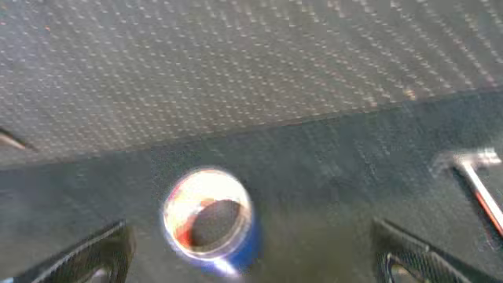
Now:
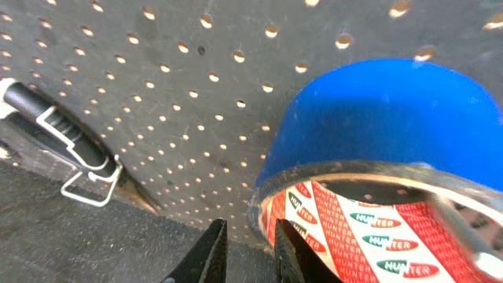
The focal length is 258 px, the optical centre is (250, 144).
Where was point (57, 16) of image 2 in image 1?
out of view
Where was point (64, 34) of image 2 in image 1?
out of view
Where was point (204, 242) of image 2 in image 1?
on the gripper
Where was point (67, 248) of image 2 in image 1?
out of view
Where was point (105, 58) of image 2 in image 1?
out of view
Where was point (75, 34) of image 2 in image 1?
out of view
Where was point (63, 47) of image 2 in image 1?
out of view
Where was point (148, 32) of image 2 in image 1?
out of view
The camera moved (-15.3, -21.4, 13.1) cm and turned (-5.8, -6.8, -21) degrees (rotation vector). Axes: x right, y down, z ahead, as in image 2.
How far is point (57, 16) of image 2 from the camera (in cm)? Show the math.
Match in image 1: out of view, so can't triangulate
Depth ≈ 12.5 cm
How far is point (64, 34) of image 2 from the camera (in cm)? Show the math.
Match in image 1: out of view, so can't triangulate
Depth ≈ 13.3 cm
